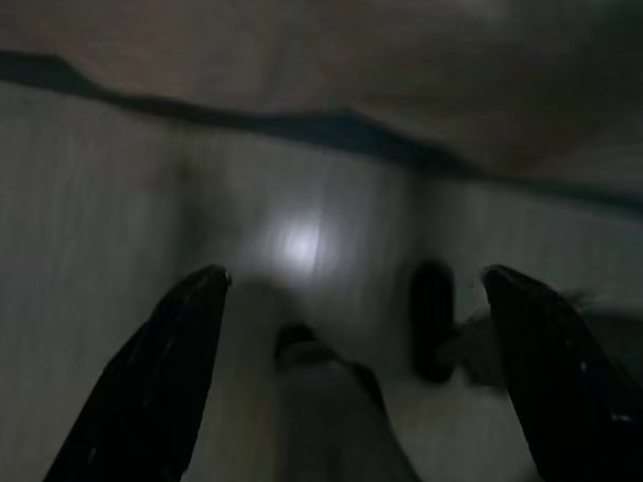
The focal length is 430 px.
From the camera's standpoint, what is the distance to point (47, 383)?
22.96 inches

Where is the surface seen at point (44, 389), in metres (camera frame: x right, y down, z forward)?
(-0.374, 0.201, 0.583)

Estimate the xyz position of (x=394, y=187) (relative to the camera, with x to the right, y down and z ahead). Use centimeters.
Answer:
(10.7, -7.9, 63.2)

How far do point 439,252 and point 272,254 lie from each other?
0.813 feet

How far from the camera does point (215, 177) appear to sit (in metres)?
0.61

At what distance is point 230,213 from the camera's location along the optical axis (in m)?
0.61

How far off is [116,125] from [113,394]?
0.61m

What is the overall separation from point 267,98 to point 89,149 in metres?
0.34

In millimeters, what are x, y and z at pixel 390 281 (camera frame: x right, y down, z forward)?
(102, 60, 634)

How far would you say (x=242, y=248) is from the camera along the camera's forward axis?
0.61m

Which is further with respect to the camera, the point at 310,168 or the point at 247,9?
the point at 310,168

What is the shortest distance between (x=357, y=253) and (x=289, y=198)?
0.414ft

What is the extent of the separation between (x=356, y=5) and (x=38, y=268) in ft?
1.78

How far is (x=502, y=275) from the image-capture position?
0.10m

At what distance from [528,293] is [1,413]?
0.71m

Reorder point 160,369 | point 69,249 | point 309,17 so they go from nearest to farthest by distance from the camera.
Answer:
point 160,369
point 309,17
point 69,249

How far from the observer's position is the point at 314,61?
32.2cm

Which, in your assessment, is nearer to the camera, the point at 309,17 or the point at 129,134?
the point at 309,17

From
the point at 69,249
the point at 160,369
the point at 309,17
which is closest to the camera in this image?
the point at 160,369

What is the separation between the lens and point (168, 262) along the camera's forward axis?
60.0cm

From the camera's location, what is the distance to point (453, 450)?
638 mm

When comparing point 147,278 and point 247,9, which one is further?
point 147,278

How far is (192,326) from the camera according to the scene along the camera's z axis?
90 mm
